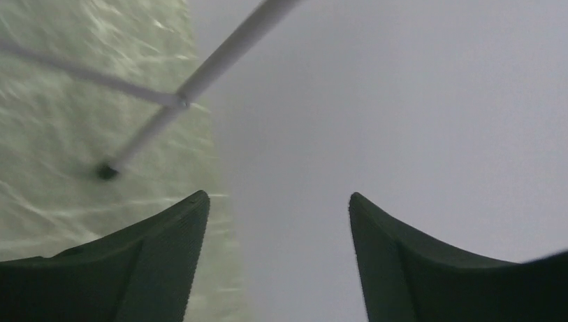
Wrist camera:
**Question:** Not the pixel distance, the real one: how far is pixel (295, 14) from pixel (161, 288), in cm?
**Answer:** 47

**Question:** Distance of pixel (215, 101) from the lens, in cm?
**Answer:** 53

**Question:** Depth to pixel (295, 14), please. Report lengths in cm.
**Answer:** 48

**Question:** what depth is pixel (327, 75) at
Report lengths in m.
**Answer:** 0.48

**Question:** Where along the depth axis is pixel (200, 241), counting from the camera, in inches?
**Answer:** 6

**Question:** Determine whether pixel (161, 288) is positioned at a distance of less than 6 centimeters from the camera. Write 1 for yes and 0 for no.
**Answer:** 0

